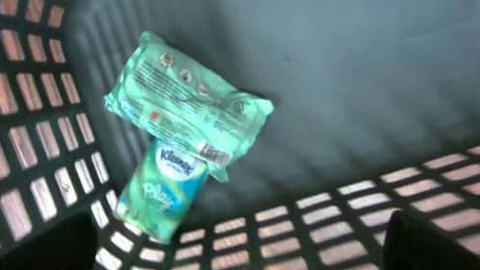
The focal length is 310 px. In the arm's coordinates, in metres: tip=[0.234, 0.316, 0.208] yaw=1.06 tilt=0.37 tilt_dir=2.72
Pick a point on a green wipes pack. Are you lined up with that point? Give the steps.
Green wipes pack: pixel (188, 99)
Going straight down, the gripper lands at: (230, 143)
Error right in the picture ≈ -0.035 m
Error up in the picture ≈ 0.036 m
Picture right, in the arm's axes = (cos(yaw), sin(yaw)) = (cos(1.06), sin(1.06)) = (0.489, 0.872)
Picture up, in the arm's axes = (-sin(yaw), cos(yaw)) = (-0.872, 0.489)
Move = error right × picture right + error up × picture up = -0.035 × (0.489, 0.872) + 0.036 × (-0.872, 0.489) = (-0.049, -0.013) m
New position = tip + move = (0.234, 0.316) + (-0.049, -0.013) = (0.185, 0.303) m
Length of the move = √((-0.049)² + (-0.013)²) = 0.051 m
Lined up (within 0.02 m)? 0.051 ≥ 0.02, so no
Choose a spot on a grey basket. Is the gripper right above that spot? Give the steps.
Grey basket: pixel (349, 42)
Going straight down, the gripper lands at: (230, 143)
Error right in the picture ≈ 0.102 m
Error up in the picture ≈ 0.087 m
Picture right, in the arm's axes = (cos(yaw), sin(yaw)) = (cos(1.06), sin(1.06)) = (0.489, 0.872)
Picture up, in the arm's axes = (-sin(yaw), cos(yaw)) = (-0.872, 0.489)
Move = error right × picture right + error up × picture up = 0.102 × (0.489, 0.872) + 0.087 × (-0.872, 0.489) = (-0.026, 0.131) m
New position = tip + move = (0.234, 0.316) + (-0.026, 0.131) = (0.208, 0.447) m
Length of the move = √((-0.026)² + 0.131²) = 0.134 m
Lined up (within 0.02 m)? 0.134 ≥ 0.02, so no
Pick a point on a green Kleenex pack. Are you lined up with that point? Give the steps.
Green Kleenex pack: pixel (164, 190)
Going straight down, the gripper lands at: (230, 143)
Error right in the picture ≈ -0.053 m
Error up in the picture ≈ -0.039 m
Picture right, in the arm's axes = (cos(yaw), sin(yaw)) = (cos(1.06), sin(1.06)) = (0.489, 0.872)
Picture up, in the arm's axes = (-sin(yaw), cos(yaw)) = (-0.872, 0.489)
Move = error right × picture right + error up × picture up = -0.053 × (0.489, 0.872) + (-0.039) × (-0.872, 0.489) = (0.008, -0.065) m
New position = tip + move = (0.234, 0.316) + (0.008, -0.065) = (0.242, 0.251) m
Length of the move = √(0.008² + (-0.065)²) = 0.065 m
Lined up (within 0.02 m)? 0.065 ≥ 0.02, so no
